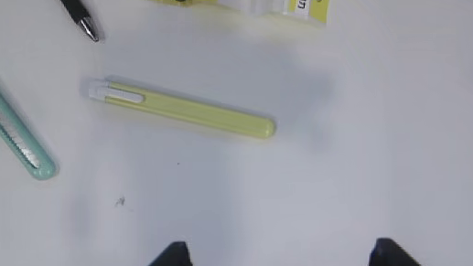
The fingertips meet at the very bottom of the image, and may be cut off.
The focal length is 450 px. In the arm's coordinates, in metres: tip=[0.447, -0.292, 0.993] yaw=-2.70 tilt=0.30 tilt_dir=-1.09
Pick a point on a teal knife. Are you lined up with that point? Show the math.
Teal knife: pixel (6, 122)
Spot straight below the gripper: (275, 157)
Gap right in the image ≈ -0.184 m
Gap up in the image ≈ 0.027 m
Image right, in the arm's axes = (cos(yaw), sin(yaw)) = (cos(-2.70), sin(-2.70)) = (-0.904, -0.427)
Image up, in the arm's axes = (-sin(yaw), cos(yaw)) = (0.427, -0.904)
Move = gap right × image right + gap up × image up = -0.184 × (-0.904, -0.427) + 0.027 × (0.427, -0.904) = (0.178, 0.054) m
Goal = tip + move = (0.447, -0.292) + (0.178, 0.054) = (0.625, -0.238) m
Distance to move = √(0.178² + 0.054²) = 0.186 m
Lined up (within 0.02 m)? 0.186 ≥ 0.02, so no
